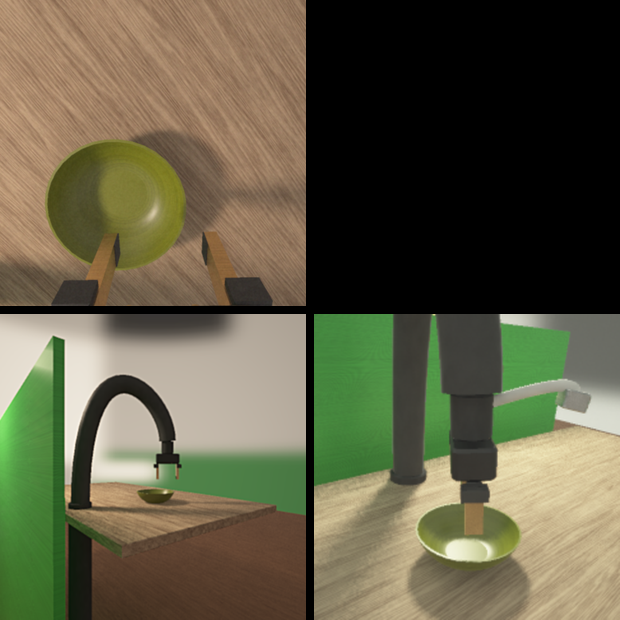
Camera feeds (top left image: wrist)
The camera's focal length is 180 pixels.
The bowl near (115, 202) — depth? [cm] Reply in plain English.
The distance between the lens and the bowl near (115, 202) is 27.2 cm.
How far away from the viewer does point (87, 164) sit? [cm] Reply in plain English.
The camera sees point (87, 164) at a depth of 24.7 cm.
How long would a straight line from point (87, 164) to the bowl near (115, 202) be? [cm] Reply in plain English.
Point (87, 164) and the bowl near (115, 202) are 6.9 cm apart.
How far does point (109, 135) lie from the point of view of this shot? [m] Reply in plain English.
From where the picture was taken, point (109, 135) is about 0.258 m away.
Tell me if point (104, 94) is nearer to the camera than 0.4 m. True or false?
true
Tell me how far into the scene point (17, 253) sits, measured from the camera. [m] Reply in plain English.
The distance from the camera to point (17, 253) is 0.297 m.
